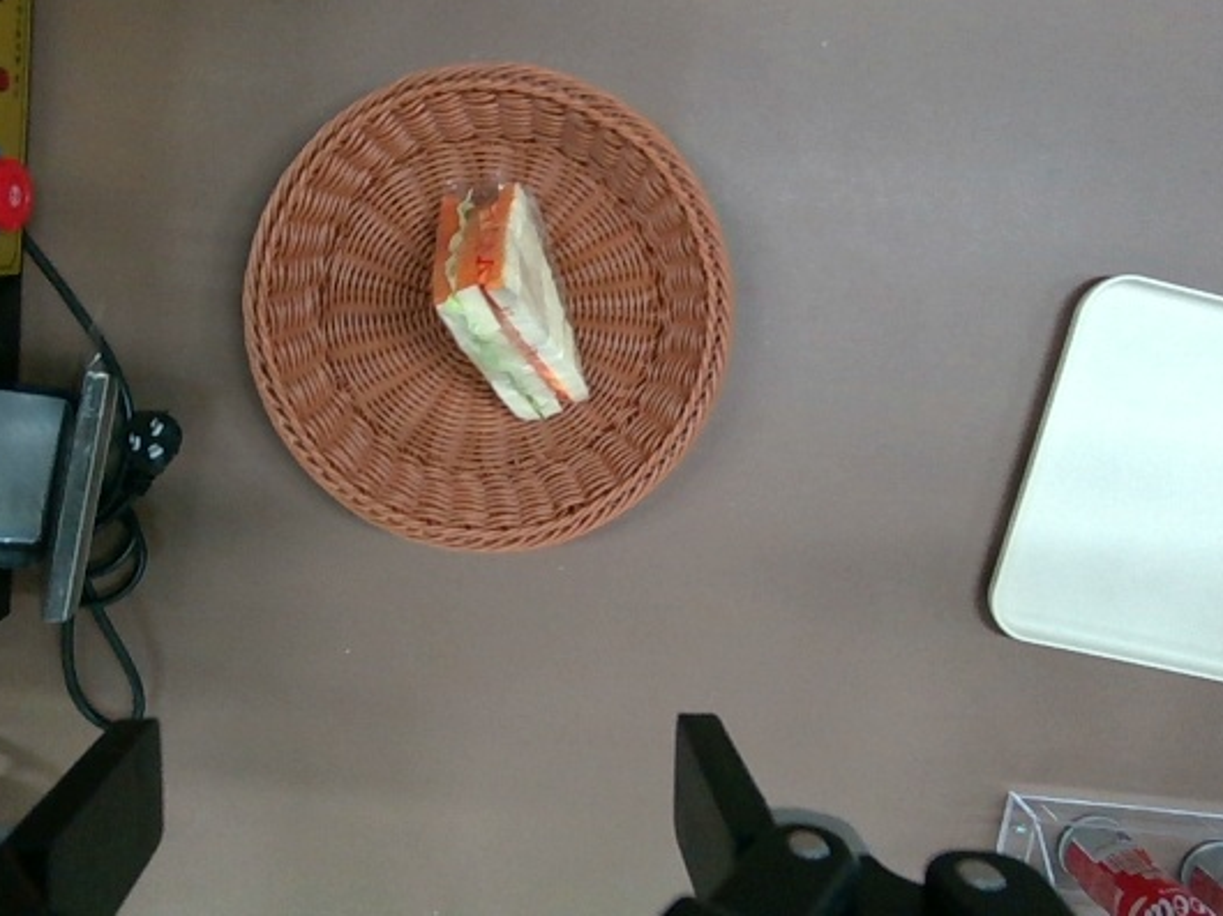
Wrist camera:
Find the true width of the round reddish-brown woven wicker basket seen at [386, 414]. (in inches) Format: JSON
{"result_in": 11.4}
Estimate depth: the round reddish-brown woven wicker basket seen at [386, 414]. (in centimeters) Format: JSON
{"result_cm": 57.6}
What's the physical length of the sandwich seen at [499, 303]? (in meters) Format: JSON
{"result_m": 0.146}
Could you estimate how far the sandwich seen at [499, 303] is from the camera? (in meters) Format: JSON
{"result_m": 0.472}
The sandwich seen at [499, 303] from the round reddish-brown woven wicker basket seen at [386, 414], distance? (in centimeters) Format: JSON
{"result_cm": 14.4}
